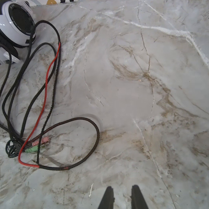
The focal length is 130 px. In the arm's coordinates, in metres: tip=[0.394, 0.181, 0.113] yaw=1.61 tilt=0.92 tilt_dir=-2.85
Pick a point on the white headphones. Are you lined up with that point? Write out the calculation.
White headphones: pixel (18, 24)
Spot straight below the gripper: (143, 185)
Offset right in the image ~ -0.271 m
Offset up in the image ~ 0.336 m
Image right, in the arm's axes = (cos(yaw), sin(yaw)) = (cos(1.61), sin(1.61)) = (-0.039, 0.999)
Image up, in the arm's axes = (-sin(yaw), cos(yaw)) = (-0.999, -0.039)
Move = offset right * image right + offset up * image up = -0.271 * (-0.039, 0.999) + 0.336 * (-0.999, -0.039) = (-0.325, -0.284) m
Goal = tip + move = (0.394, 0.181) + (-0.325, -0.284) = (0.069, -0.103) m
Distance to move = sqrt((-0.325)**2 + (-0.284)**2) = 0.432 m
Lined up (within 0.02 m)? 0.432 >= 0.02, so no
